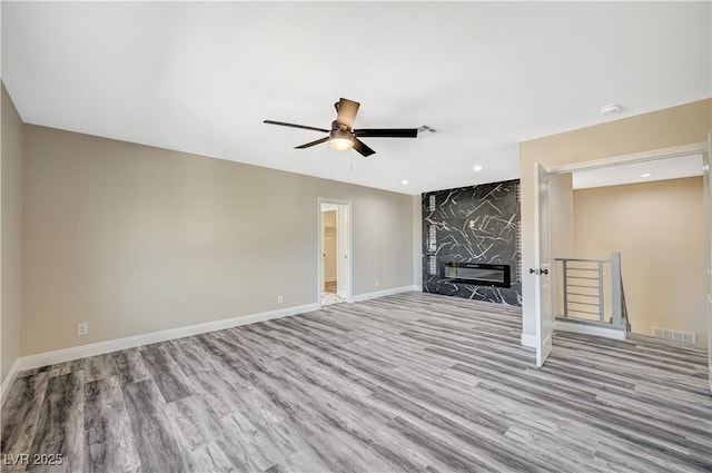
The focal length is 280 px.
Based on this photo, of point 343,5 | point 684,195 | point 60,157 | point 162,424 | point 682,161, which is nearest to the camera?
point 343,5

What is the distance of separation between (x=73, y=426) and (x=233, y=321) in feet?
7.81

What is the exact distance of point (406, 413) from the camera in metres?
2.17

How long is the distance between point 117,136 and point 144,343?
2590 millimetres

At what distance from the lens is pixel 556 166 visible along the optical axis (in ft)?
11.1

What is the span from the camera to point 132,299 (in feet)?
11.7

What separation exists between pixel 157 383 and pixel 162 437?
0.91 metres

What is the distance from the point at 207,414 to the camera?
217cm

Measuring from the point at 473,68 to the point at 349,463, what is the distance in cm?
280

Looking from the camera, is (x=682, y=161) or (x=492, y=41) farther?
(x=682, y=161)

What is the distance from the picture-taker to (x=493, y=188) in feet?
20.0

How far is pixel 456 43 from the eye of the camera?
72.9 inches

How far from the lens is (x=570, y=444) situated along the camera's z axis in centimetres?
183

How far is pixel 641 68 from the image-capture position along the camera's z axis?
6.95 ft

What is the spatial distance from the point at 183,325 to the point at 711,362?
223 inches

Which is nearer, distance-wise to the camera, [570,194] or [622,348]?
[622,348]

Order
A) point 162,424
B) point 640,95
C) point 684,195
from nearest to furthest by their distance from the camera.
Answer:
point 162,424 < point 640,95 < point 684,195

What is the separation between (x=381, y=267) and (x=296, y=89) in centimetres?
497

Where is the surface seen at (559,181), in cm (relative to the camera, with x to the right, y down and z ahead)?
(324, -87, 452)

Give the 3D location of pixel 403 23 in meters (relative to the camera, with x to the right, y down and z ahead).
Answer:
(0.28, -1.27, 1.69)

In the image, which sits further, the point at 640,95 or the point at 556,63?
the point at 640,95

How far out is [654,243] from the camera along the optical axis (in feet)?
19.0

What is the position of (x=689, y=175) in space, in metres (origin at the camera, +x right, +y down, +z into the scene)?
(6.23, -1.14, 5.29)
